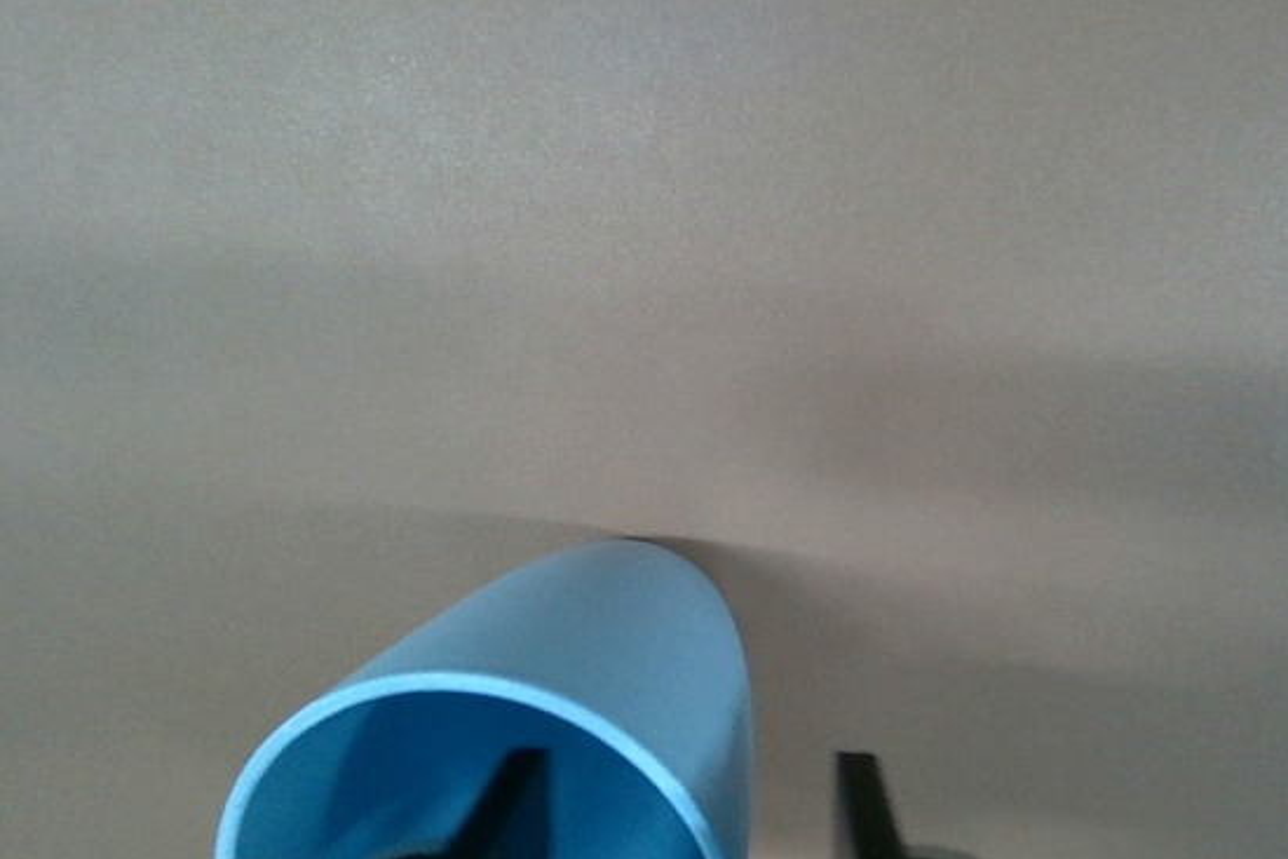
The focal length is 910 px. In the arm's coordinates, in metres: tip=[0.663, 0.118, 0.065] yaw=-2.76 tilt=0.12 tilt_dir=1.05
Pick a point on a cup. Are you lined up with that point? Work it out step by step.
Cup: pixel (615, 653)
Spot straight below the gripper: (736, 657)
Gap right in the image ≈ -0.008 m
Gap up in the image ≈ 0.037 m
Image right, in the arm's axes = (cos(yaw), sin(yaw)) = (cos(-2.76), sin(-2.76)) = (-0.928, -0.372)
Image up, in the arm's axes = (-sin(yaw), cos(yaw)) = (0.372, -0.928)
Move = gap right × image right + gap up × image up = -0.008 × (-0.928, -0.372) + 0.037 × (0.372, -0.928) = (0.021, -0.031) m
Target = tip + move = (0.663, 0.118) + (0.021, -0.031) = (0.684, 0.087) m
Distance to move = √(0.021² + (-0.031)²) = 0.037 m
Lined up (within 0.02 m)? 0.037 ≥ 0.02, so no
